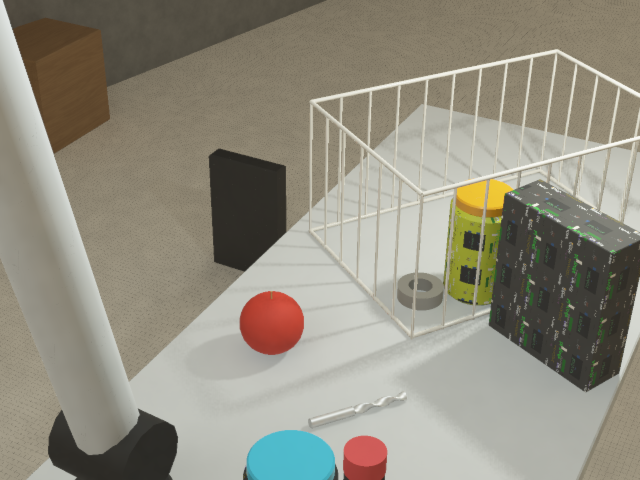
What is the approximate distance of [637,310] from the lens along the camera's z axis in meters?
1.364

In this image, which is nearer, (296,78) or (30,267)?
(30,267)

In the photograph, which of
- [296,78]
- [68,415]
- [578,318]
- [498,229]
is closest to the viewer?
[68,415]

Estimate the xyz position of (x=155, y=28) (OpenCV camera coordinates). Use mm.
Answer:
(-626, -805, 3953)

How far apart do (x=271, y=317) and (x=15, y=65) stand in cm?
58.9

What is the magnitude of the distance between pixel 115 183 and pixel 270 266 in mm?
1907

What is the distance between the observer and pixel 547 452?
3.734ft

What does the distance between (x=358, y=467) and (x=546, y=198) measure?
1.987 feet

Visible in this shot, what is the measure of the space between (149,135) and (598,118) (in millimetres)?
1579

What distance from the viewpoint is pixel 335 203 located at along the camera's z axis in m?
1.592

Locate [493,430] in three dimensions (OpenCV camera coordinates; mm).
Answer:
(195, 214, 1167)

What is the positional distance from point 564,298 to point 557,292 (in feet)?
0.037

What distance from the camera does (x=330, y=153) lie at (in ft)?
11.277

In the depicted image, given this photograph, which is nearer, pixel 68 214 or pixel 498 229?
pixel 68 214

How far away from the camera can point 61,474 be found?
110.2 cm

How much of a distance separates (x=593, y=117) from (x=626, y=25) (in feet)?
3.239

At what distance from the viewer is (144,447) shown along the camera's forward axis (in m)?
0.961

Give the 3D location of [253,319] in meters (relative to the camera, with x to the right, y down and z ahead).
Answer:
(-0.079, 0.095, 1.238)

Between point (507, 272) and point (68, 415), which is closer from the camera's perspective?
point (68, 415)

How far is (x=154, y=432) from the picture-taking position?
0.968 m

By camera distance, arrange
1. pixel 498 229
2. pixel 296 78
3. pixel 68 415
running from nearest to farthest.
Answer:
pixel 68 415 < pixel 498 229 < pixel 296 78

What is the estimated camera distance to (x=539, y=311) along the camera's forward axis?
48.95 inches

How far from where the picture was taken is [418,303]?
4.439 ft
